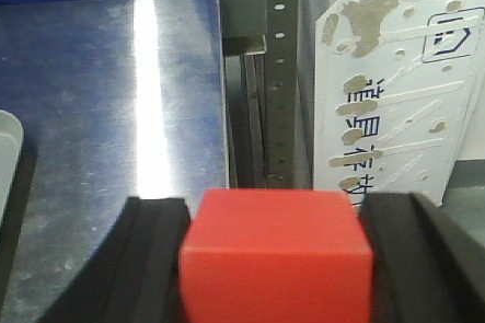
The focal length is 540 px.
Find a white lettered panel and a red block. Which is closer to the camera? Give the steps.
White lettered panel: at (415, 82), depth: about 92.0 cm
Red block: at (276, 278), depth: about 9.1 cm
Depths: 9.1 < 92.0
Answer: red block
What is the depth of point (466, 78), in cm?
94.3
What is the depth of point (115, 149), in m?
0.382
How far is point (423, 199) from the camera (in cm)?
11.1
